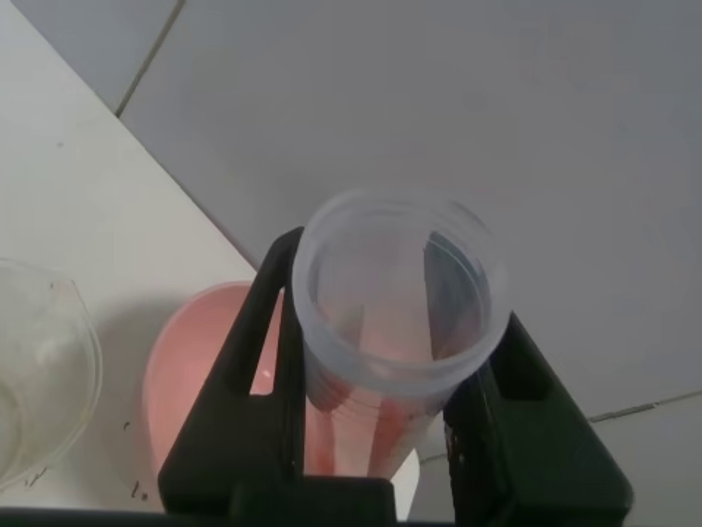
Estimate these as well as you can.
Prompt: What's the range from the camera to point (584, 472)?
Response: The camera is 6.8 cm from point (584, 472).

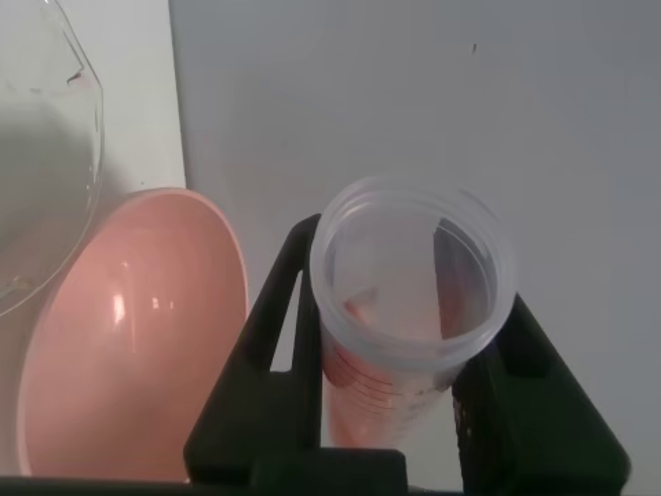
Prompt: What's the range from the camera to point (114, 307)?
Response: The camera is 24.5 cm from point (114, 307).

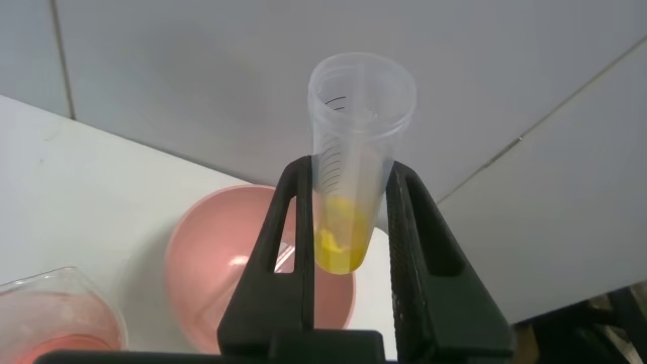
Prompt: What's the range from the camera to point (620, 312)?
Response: The camera is 64.8 cm from point (620, 312).

